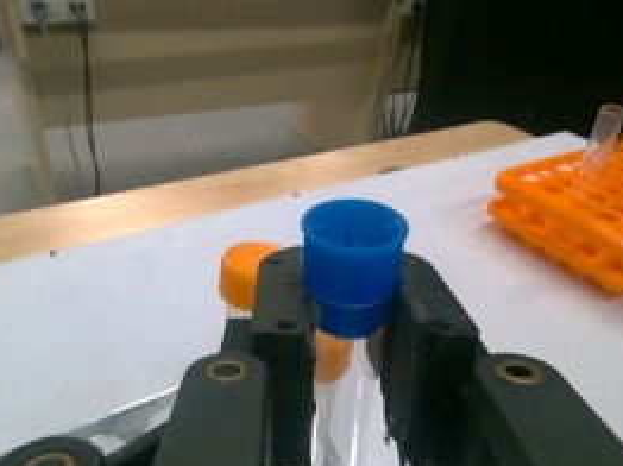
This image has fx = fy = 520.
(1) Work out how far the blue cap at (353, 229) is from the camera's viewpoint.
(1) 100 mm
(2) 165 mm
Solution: 1
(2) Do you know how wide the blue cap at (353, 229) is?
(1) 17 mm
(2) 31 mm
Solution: 1
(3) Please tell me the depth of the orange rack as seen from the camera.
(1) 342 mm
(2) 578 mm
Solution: 1
